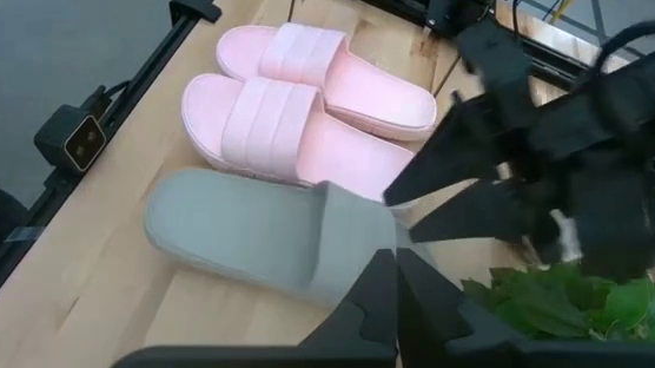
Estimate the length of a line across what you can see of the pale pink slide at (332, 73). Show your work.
True span ≈ 24.7 cm
Edges: (229, 31), (434, 114)
Span in pixels = sqrt((434 - 229)^2 + (114 - 31)^2) = 221 px
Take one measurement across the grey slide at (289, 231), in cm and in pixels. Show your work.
True span ≈ 8.9 cm
Edges: (273, 286), (302, 188)
Span in pixels = sqrt((302 - 273)^2 + (286 - 188)^2) = 102 px
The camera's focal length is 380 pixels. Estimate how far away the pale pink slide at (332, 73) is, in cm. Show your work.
Depth = focal length * true span / span in pixels = 380 * 24.7 / 221 = 42.5 cm
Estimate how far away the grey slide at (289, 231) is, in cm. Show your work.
Depth = focal length * true span / span in pixels = 380 * 8.9 / 102 = 33.2 cm
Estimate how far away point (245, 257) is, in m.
0.308
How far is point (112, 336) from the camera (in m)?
0.318
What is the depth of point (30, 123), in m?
1.195
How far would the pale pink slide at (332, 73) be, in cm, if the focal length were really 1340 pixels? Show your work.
Depth = focal length * true span / span in pixels = 1340 * 24.7 / 221 = 149.8 cm
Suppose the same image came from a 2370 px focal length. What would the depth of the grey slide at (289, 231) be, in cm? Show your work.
Depth = focal length * true span / span in pixels = 2370 * 8.9 / 102 = 206.8 cm
